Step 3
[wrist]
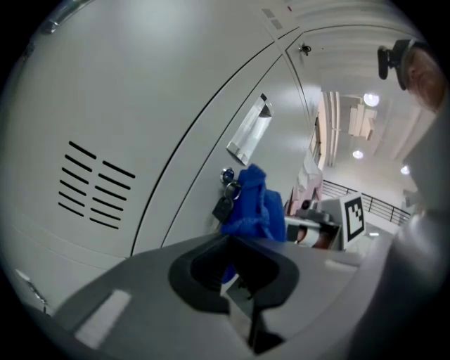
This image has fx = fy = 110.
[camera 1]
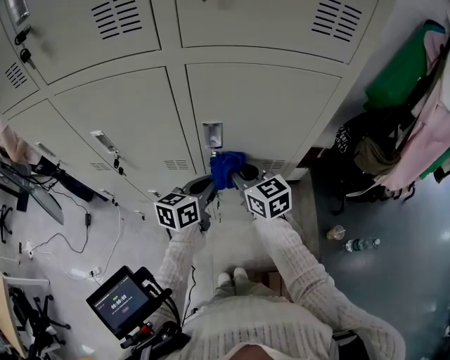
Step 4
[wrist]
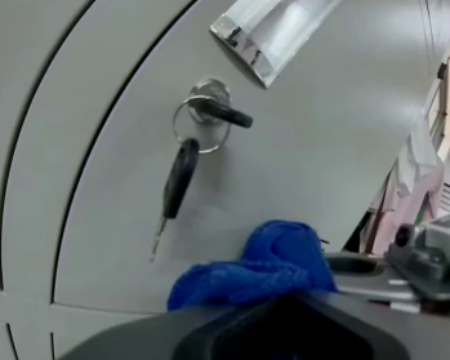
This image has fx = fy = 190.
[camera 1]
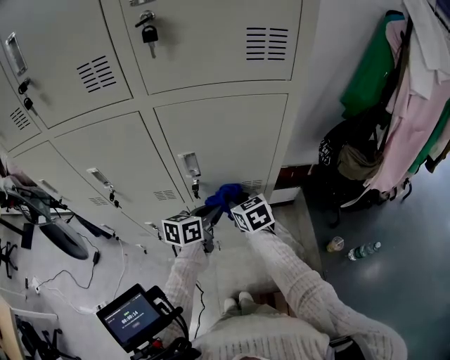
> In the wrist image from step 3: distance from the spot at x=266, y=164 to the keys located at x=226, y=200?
I get 11.0 centimetres.
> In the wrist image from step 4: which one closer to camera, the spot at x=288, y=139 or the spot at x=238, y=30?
Should be the spot at x=238, y=30.
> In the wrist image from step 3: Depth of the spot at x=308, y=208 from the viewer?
Maybe 14.3 centimetres.
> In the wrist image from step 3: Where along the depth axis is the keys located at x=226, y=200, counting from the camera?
The camera is 11.0 centimetres from the keys located at x=226, y=200.
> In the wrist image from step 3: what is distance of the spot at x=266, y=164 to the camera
Approximately 17.9 centimetres.
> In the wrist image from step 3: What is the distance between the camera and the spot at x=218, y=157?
11.6 centimetres.
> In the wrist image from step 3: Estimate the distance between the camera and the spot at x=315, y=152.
Maybe 366.5 centimetres.
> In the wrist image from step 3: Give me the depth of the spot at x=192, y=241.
I'd estimate 7.9 centimetres.
